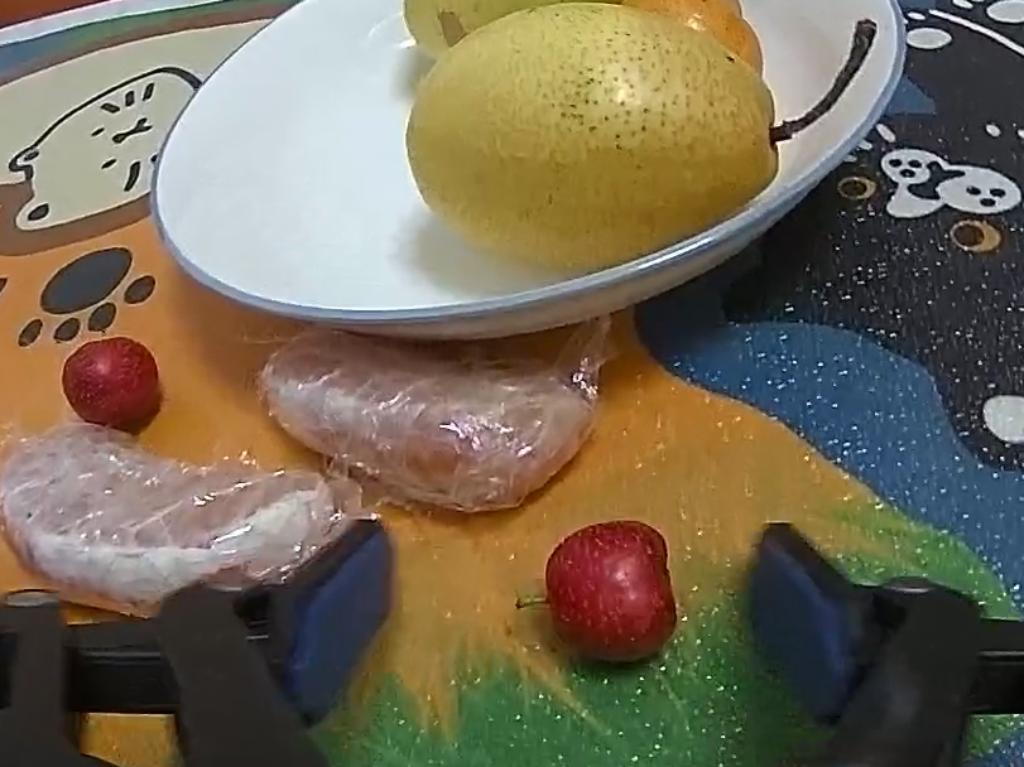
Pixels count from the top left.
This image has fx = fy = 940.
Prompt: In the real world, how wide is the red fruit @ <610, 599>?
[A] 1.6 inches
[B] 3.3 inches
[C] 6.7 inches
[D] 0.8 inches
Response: D

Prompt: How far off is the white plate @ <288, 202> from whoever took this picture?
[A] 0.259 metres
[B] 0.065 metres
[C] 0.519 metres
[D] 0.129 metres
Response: A

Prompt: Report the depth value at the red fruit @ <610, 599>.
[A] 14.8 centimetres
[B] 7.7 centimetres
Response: A

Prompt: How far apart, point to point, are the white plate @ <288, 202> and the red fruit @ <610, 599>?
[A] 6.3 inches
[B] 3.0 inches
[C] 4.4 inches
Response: A

